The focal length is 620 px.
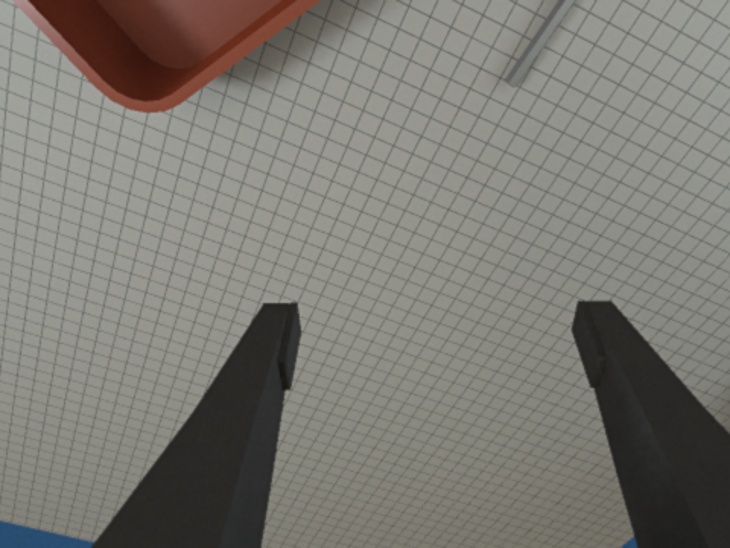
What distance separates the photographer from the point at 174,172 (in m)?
0.446

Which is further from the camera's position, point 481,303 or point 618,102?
point 481,303

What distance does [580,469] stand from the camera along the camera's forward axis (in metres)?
0.617

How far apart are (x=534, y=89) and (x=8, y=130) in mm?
353

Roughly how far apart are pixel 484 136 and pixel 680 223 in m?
0.166

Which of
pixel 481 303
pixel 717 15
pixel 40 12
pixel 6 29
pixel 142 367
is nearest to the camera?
pixel 40 12

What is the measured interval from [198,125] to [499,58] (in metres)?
0.204

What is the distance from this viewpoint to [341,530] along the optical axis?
698 millimetres

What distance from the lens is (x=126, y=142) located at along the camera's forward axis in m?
0.435

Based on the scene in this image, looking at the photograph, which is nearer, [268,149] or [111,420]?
[268,149]

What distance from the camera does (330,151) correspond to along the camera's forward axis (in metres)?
0.429

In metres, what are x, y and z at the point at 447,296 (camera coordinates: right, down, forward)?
(0.067, 0.018, 0.496)

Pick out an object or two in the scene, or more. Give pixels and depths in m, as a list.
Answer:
- hex key [539, 41]: 0.369 m

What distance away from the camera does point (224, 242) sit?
0.479 m

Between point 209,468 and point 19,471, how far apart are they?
656mm

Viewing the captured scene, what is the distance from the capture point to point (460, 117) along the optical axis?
1.340 feet

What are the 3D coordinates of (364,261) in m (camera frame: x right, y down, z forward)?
(0.000, -0.010, 0.481)

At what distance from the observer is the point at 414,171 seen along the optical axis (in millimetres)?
433
